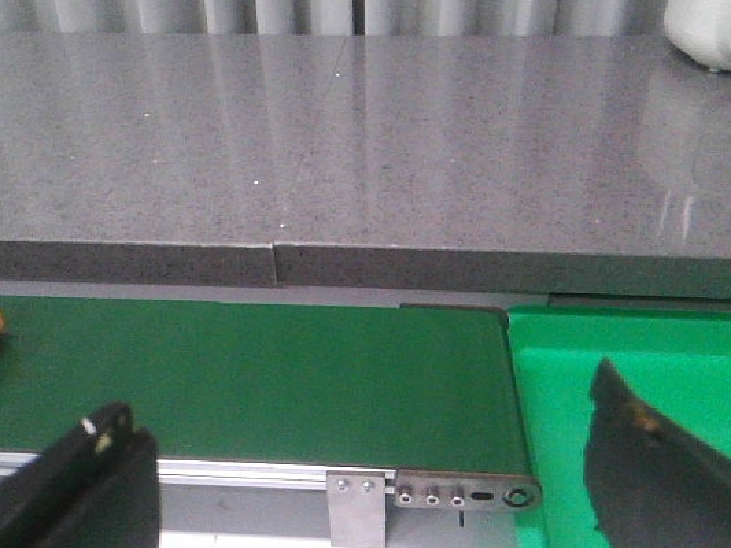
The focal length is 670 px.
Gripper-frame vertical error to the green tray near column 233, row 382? Down by 15.8 cm
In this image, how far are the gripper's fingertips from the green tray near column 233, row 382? Roughly 33.8 cm
